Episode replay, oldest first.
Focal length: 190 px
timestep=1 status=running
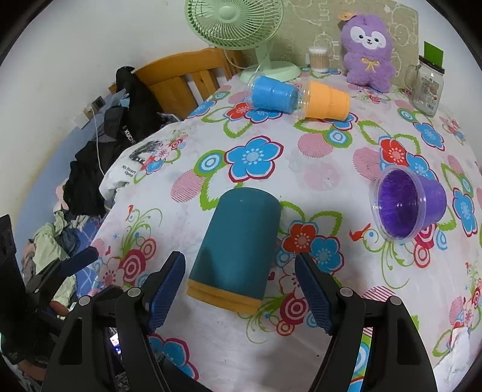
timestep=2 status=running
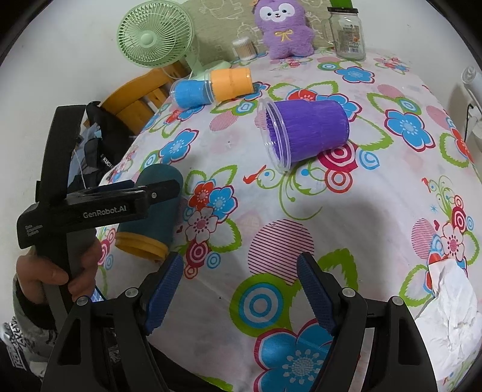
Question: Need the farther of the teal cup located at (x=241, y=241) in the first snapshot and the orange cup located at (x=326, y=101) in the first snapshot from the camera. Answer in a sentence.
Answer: The orange cup is more distant.

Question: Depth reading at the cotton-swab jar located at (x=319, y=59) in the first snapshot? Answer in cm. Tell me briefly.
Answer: 35.4 cm.

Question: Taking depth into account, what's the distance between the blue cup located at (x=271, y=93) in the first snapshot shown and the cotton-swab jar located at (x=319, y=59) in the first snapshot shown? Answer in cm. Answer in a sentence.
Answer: My estimate is 27.7 cm.

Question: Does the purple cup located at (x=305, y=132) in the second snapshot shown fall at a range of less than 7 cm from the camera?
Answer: no

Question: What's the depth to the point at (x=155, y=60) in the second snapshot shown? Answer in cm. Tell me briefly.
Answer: Around 33.7 cm.

